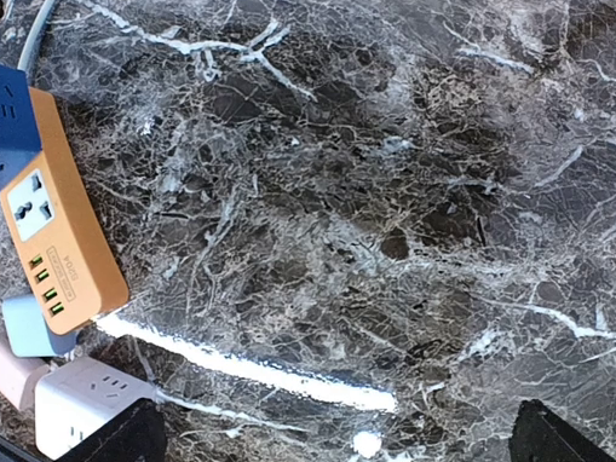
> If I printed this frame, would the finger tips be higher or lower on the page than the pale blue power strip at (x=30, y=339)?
The finger tips are lower in the frame.
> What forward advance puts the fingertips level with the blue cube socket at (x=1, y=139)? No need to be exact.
The along-axis distance from the fingertips to the blue cube socket at (x=1, y=139) works out to 4 inches.
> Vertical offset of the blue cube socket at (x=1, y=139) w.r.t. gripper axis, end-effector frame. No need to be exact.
Viewed through the wrist-mounted camera, the blue cube socket at (x=1, y=139) is displaced vertically from the gripper's boresight by 2 inches up.
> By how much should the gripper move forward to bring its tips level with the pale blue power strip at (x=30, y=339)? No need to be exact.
The along-axis distance from the fingertips to the pale blue power strip at (x=30, y=339) works out to 4 inches.
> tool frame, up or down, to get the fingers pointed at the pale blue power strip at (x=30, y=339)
For pointing at the pale blue power strip at (x=30, y=339), the required vertical shift in the gripper frame is down.
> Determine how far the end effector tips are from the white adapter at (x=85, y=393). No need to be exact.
The gap from the gripper tips to the white adapter at (x=85, y=393) is around 7 inches.
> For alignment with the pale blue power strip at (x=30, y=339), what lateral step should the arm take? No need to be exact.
In the left-right direction, the pale blue power strip at (x=30, y=339) is displaced from the claw by 8 inches left.
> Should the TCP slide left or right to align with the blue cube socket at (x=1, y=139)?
To grasp the blue cube socket at (x=1, y=139), the jaws have to slide left.
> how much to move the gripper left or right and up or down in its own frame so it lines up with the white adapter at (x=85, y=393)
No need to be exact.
The alignment correction needed for the white adapter at (x=85, y=393) in the gripper's own frame is 6 inches left and 3 inches down.
